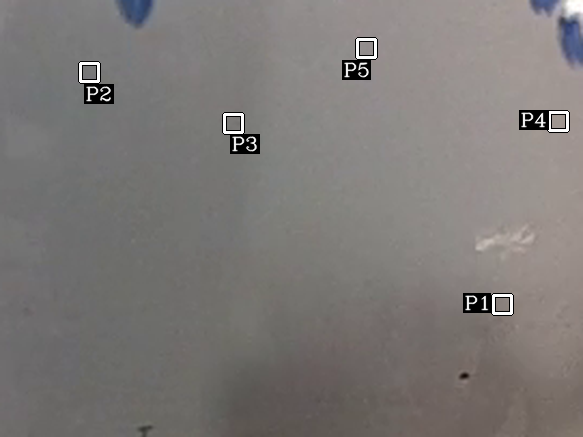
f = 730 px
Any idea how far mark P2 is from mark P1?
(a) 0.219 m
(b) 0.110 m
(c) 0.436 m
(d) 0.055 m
(d)

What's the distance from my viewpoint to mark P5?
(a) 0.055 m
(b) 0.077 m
(b)

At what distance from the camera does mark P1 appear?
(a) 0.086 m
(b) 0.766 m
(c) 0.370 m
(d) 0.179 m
(a)

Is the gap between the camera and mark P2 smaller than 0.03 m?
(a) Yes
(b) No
(b)

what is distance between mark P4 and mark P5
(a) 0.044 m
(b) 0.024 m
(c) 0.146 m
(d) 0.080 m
(b)

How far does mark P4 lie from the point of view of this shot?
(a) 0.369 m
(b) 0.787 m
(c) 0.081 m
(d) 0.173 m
(c)

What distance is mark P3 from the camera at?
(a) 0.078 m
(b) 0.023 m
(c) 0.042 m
(a)

